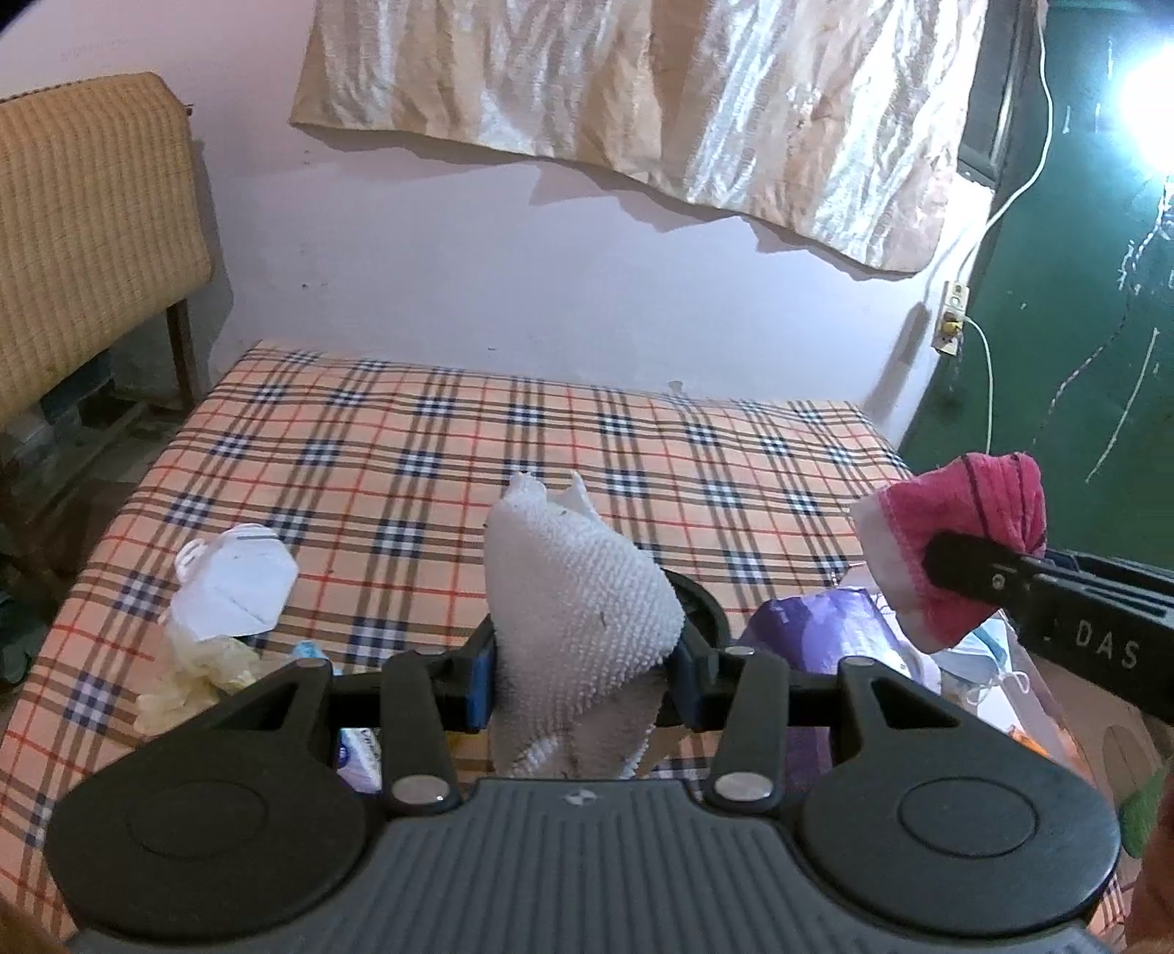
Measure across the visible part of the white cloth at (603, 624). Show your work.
Actual size ~ 4.4 cm
Edges: (494, 628), (682, 622)
Size in pixels = sqrt((682 - 494)**2 + (628 - 622)**2) = 188 px
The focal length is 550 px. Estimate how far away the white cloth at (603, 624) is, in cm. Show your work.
Distance = focal length * actual size / size in pixels = 550 * 4.4 / 188 = 12.9 cm
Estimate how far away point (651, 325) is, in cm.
104.7
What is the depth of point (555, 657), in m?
0.116
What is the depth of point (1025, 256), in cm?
76.4
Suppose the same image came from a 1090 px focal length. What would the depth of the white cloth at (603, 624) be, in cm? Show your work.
Distance = focal length * actual size / size in pixels = 1090 * 4.4 / 188 = 25.5 cm
